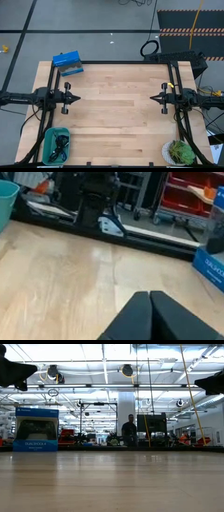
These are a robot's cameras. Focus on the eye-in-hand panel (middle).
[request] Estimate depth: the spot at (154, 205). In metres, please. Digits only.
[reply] 4.159
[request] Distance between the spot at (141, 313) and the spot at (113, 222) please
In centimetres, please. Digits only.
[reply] 69.3
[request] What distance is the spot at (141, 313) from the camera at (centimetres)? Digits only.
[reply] 8.6
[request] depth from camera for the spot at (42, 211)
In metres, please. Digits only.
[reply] 0.755
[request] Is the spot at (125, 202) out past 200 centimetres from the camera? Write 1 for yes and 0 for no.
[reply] 1
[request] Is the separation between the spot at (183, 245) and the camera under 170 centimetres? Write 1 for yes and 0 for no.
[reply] 1
